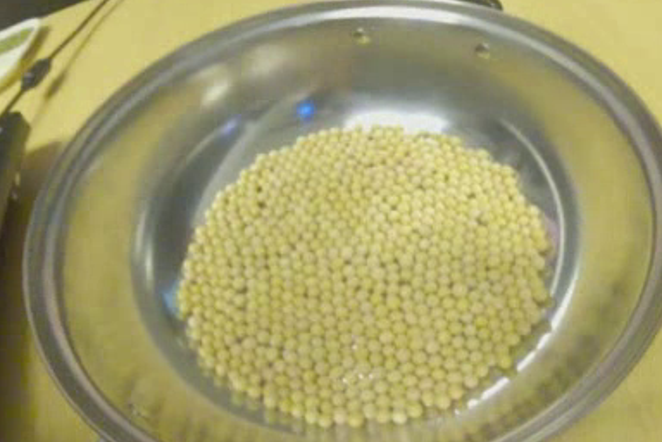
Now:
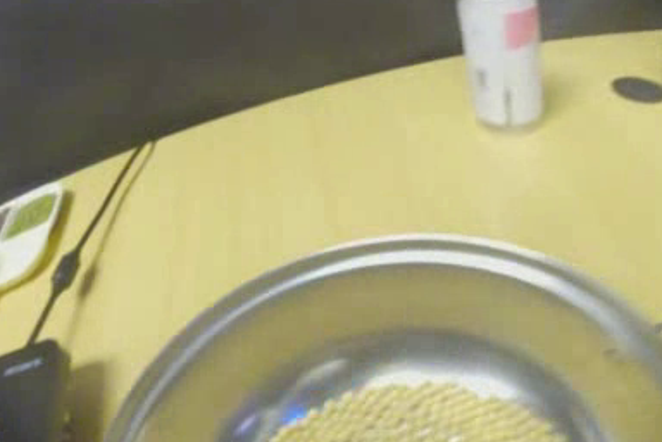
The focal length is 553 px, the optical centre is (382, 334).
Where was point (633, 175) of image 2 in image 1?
[589, 15]
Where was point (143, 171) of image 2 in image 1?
[120, 5]
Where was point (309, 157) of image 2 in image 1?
out of view
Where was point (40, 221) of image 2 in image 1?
[15, 47]
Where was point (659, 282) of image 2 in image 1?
hidden
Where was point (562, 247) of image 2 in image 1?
hidden
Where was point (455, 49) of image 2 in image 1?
out of view
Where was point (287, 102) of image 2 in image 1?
out of view
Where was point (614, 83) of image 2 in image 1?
out of view
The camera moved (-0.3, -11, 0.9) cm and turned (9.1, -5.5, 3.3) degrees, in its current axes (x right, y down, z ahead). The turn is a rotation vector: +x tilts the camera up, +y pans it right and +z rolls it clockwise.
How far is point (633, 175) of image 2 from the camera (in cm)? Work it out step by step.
In image 1: (589, 15)
Lens distortion: too large to triangulate
Estimated depth ~ 38.0 cm
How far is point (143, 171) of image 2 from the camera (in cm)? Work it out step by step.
In image 1: (120, 5)
Lens distortion: too large to triangulate
Estimated depth ~ 52.8 cm
